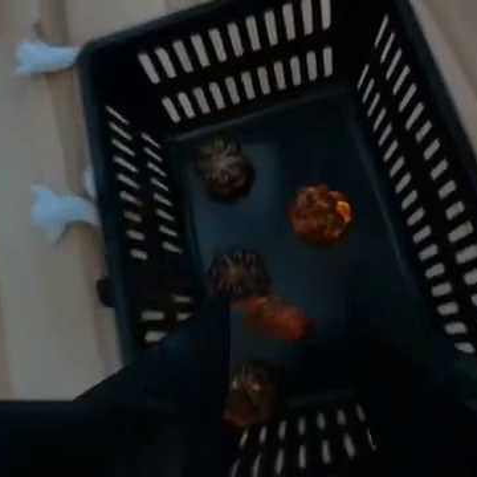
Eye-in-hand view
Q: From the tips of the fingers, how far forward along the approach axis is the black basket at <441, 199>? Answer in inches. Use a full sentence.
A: Looking down the gripper's axis, the fingertips are behind the black basket at <441, 199> by 1.5 in.
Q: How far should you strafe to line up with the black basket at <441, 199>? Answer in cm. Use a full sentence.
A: Relative to the jaws, the side-to-side position of the black basket at <441, 199> is 5.3 cm to the right.
